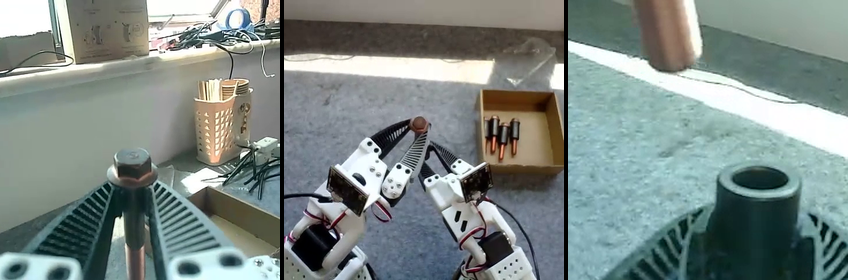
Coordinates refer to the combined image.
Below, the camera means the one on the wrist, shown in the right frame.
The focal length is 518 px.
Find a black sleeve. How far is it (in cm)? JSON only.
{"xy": [756, 247], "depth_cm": 11.2}
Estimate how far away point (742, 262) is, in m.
0.113
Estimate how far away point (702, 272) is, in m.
0.112
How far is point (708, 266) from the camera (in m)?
0.114
